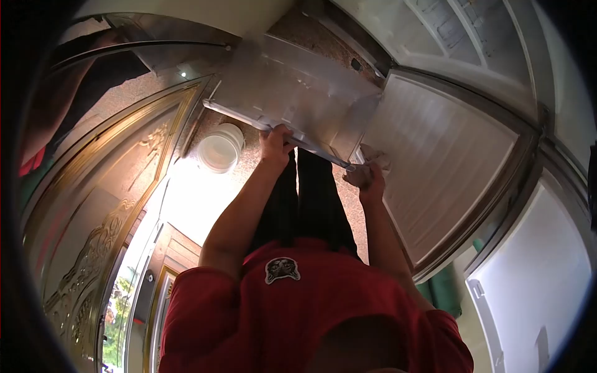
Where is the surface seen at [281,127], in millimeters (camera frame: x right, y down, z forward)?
(-64, -131, 395)

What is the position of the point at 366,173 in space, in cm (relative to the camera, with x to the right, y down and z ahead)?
(14.9, -4.2, 50.4)

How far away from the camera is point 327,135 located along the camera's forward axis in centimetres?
66.0

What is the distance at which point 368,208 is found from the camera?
19.26 inches

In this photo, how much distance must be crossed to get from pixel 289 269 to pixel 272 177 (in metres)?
0.216

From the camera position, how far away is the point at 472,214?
300 millimetres

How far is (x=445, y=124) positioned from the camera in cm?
39.7

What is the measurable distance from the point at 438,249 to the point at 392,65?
80.2cm

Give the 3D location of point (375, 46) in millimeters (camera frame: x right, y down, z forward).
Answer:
(331, -722, 738)

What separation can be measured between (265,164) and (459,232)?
0.444 m

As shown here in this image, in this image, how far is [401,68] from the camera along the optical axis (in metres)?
0.673

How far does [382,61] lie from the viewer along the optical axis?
0.729m

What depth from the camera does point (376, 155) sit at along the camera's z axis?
21.13 inches

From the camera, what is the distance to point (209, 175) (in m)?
1.161

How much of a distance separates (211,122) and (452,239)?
3.749 ft

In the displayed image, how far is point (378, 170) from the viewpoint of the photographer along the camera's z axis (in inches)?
19.63
